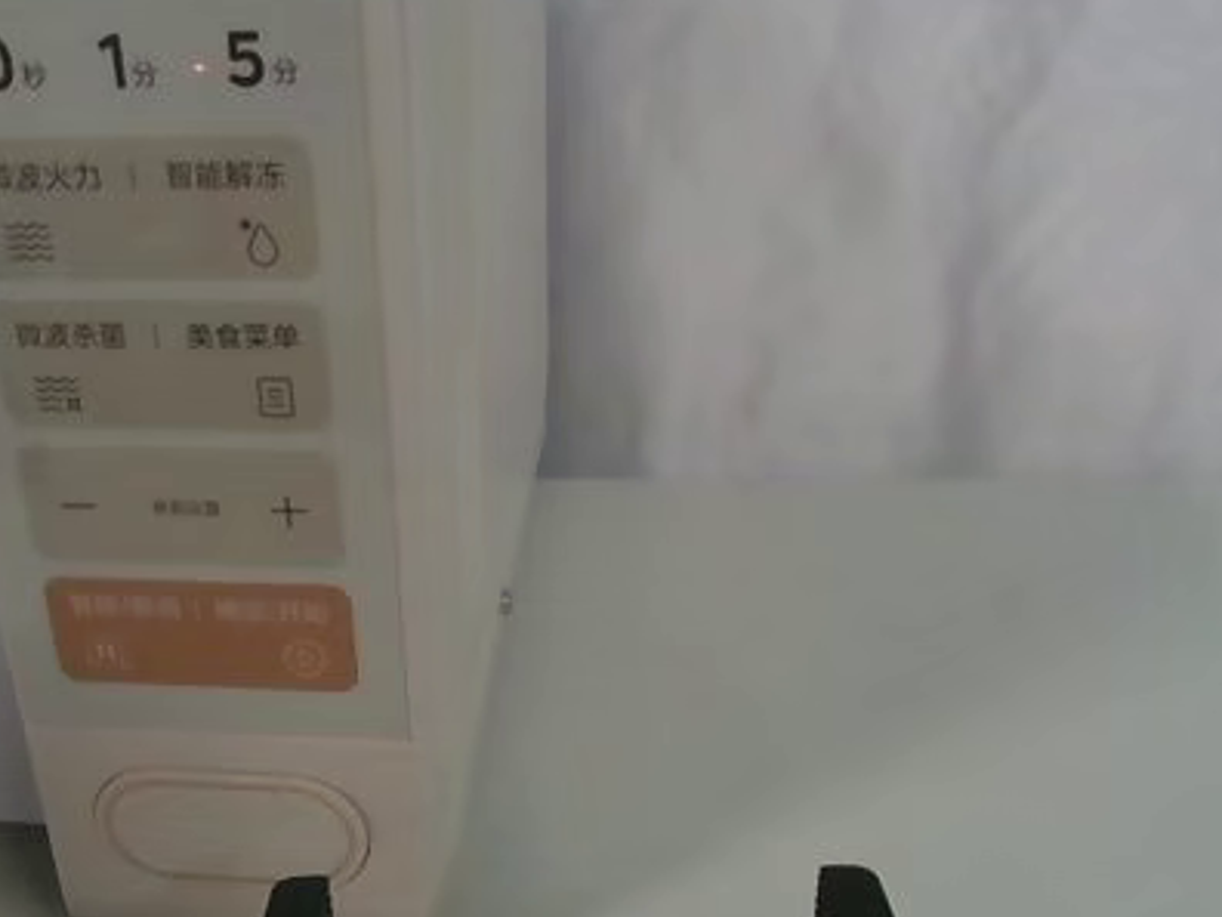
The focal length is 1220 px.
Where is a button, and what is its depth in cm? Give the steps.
Pixel: (232, 832)
Edge pixels: (103, 825), (365, 825)
Size in pixels = 365 - 103 = 262 px
Actual size ≈ 5.5 cm
Depth = focal length · actual size / size in pixels = 1220 · 5.5 / 262 = 25.6 cm
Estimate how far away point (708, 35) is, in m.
0.50
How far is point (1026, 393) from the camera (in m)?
0.55
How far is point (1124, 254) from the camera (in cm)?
51.8
